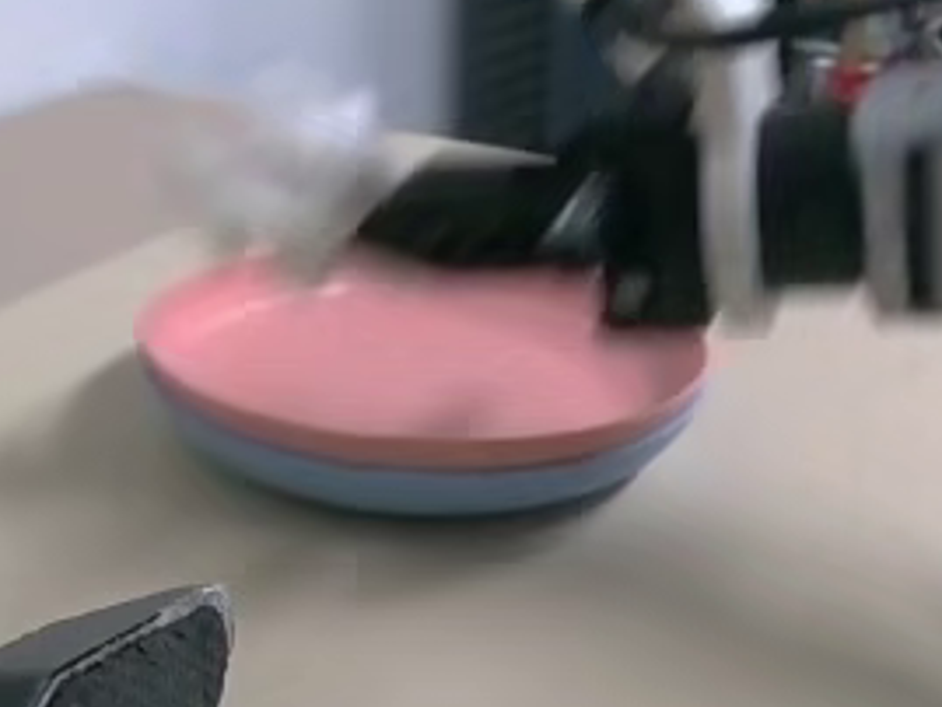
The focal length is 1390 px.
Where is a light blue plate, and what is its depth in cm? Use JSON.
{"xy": [390, 491], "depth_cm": 39.4}
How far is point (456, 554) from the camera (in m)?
0.408
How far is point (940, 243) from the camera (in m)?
0.340
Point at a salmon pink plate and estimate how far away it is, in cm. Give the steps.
Position in the image: (414, 400)
Opposite edges: (136, 343), (698, 386)
Size in the image = √((698 - 136)² + (386 - 343)²) = 564 px
Actual size ≈ 18.3 cm
Distance = focal length × actual size / size in the image = 1390 × 18.3 / 564 = 45.1 cm
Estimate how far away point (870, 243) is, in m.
0.350
